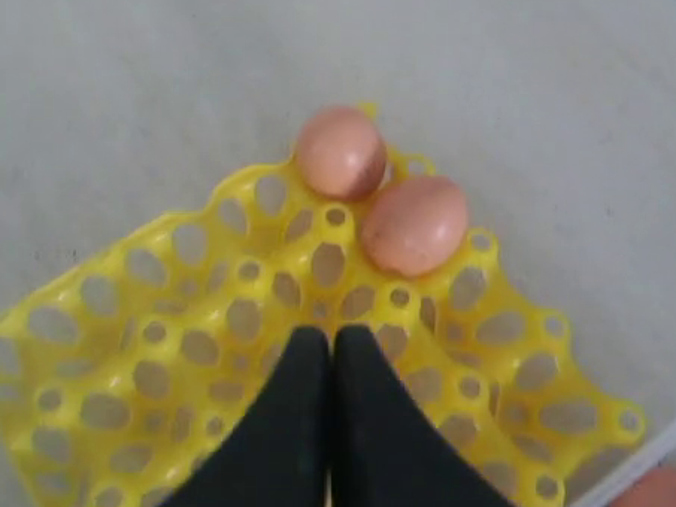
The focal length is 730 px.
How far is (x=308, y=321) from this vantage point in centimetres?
35.2

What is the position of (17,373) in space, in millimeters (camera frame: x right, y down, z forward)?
(-142, 52, 334)

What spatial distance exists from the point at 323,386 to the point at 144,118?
1.107ft

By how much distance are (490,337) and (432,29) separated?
0.20 m

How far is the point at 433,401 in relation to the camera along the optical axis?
1.061 ft

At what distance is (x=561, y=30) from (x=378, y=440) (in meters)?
0.41

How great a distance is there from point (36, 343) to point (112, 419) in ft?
0.15

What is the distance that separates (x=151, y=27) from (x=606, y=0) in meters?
0.28

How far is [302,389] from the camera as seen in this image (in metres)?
0.10

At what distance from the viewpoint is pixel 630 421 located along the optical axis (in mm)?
322

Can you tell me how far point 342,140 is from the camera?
1.094 feet

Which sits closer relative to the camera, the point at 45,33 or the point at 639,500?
the point at 639,500

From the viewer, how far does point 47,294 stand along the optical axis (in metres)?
0.33

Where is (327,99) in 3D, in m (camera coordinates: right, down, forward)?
(-0.006, -0.088, 0.414)

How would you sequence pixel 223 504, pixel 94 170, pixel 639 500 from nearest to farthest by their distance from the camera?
1. pixel 223 504
2. pixel 639 500
3. pixel 94 170

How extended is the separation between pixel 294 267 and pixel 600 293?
0.524 ft

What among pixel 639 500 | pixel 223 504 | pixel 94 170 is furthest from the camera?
pixel 94 170

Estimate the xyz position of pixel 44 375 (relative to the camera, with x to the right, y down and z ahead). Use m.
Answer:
(-0.124, 0.051, 0.319)

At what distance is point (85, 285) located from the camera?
346 millimetres

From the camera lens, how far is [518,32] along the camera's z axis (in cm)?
43.5

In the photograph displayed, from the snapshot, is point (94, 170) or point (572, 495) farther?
point (94, 170)

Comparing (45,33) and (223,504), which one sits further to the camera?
(45,33)

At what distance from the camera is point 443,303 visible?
347mm
